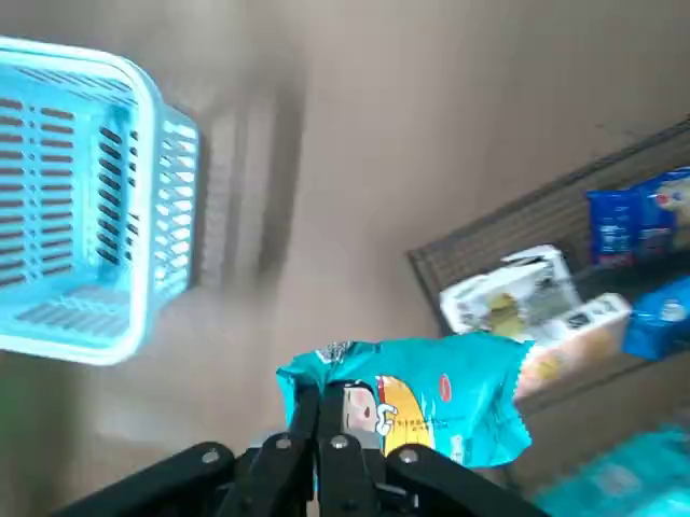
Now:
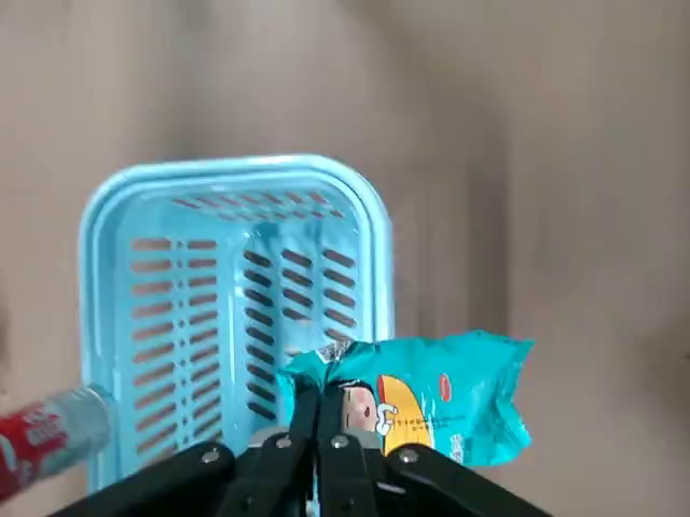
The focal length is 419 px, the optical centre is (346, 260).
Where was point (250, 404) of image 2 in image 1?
[99, 250]
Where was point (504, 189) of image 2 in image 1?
[302, 109]
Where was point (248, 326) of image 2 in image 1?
[100, 189]
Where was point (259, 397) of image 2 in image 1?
[106, 246]
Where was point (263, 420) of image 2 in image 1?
[109, 264]
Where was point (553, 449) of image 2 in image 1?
[311, 305]
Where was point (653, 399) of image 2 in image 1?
[380, 277]
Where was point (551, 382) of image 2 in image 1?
[316, 259]
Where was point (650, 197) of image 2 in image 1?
[401, 134]
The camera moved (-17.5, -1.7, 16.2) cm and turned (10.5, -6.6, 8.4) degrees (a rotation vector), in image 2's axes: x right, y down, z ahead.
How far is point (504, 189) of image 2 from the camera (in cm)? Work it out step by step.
Match in image 1: (302, 109)
Lens distortion: small
With the camera's turn undone = (302, 109) rotated by (-10.5, 6.6, -8.4) degrees = (336, 196)
Shift in x = 336 - 504 = -168 px
Pixels from centre = 336 - 346 = -10 px
Depth = (focal length * move right - pixels from centre * move ahead) / shift = (419 * (-17.5) - (-10) * 16.2) / (-168) = (-7332.5 - (-162)) / (-168) = -7170.5 / (-168) = 42.7 cm
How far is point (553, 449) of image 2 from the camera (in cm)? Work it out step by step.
Match in image 1: (311, 305)
Lens distortion: small
With the camera's turn undone = (311, 305) rotated by (-10.5, 6.6, -8.4) degrees = (372, 386)
Shift in x = 372 - 553 = -181 px
Pixels from centre = 372 - 346 = 26 px
Depth = (focal length * move right - pixels from centre * move ahead) / shift = (419 * (-17.5) - 26 * 16.2) / (-181) = (-7332.5 - 421.2) / (-181) = -7753.7 / (-181) = 42.8 cm
